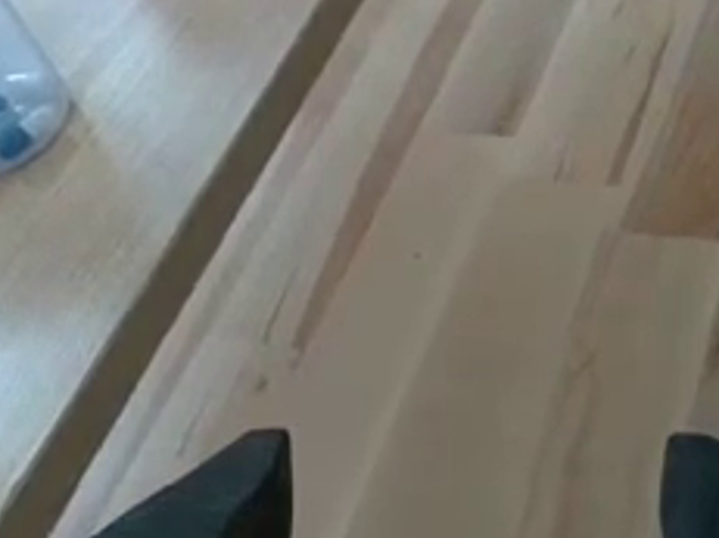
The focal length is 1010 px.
<question>what is distance between the surface at (704, 132) and the surface at (278, 527)
In centimetres, please. Leave out the unit.</question>
<answer>31.1</answer>
<question>Tell me the distance from the viewpoint to the surface at (362, 113). In centimetres, please. Leave out the unit.</question>
<answer>43.6</answer>
<question>For my depth test, please say which of the surface at (505, 492) and the surface at (555, 73) is the farther object.</question>
<answer>surface at (555, 73)</answer>
<question>Now find how far the surface at (555, 73) is from the surface at (144, 17). In centimetres, please. Leave out the unit.</question>
<answer>21.2</answer>
<question>How far is the surface at (278, 527) from where the picture was taken? In centimetres, please. Leave out the unit.</question>
<answer>9.3</answer>
<question>What depth would a depth sensor at the camera report for the surface at (704, 132)? In centimetres, please. Leave out the unit.</question>
<answer>36.5</answer>
<question>What distance separates the surface at (91, 17) from the surface at (362, 113)? In centimetres, please. Leave out the unit.</question>
<answer>19.3</answer>
